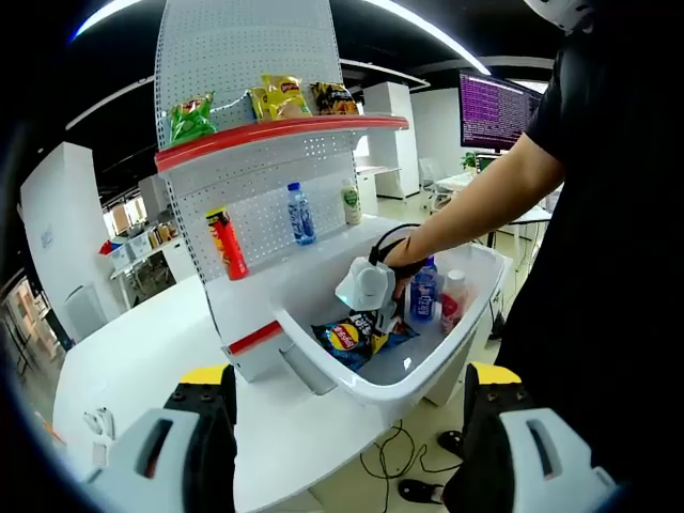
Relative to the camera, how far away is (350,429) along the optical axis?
1.156ft

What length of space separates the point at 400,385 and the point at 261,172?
27.67 inches

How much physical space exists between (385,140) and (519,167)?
4617mm

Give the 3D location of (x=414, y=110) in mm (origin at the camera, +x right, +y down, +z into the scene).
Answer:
(1509, -3478, 4265)

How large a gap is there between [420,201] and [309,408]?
14.506ft

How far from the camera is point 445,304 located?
0.483 metres

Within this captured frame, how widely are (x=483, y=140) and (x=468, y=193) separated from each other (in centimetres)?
77.0

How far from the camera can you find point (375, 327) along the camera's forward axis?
0.390 metres

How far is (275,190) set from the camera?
708 millimetres

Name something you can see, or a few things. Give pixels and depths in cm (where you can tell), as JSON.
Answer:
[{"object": "dark bag", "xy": [335, 98], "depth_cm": 60.9}, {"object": "red-labelled bottle", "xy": [453, 299], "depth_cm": 46.1}, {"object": "blue-labelled bottle", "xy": [424, 294], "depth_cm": 51.7}, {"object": "white counter", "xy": [140, 354]}, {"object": "yellow bag", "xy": [278, 97], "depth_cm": 44.4}, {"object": "small green-labelled bottle", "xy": [351, 203], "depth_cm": 81.4}]

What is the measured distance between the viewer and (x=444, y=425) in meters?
0.849

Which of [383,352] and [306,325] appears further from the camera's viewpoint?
[383,352]

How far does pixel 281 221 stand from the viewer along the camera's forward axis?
0.754 metres

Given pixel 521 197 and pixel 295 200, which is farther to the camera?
pixel 295 200

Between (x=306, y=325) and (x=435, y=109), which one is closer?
(x=306, y=325)

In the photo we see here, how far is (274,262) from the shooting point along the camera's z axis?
2.201 feet

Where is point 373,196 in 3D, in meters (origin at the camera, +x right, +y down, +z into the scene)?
(0.393, -1.039, 3.565)

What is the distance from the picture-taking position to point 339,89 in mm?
620
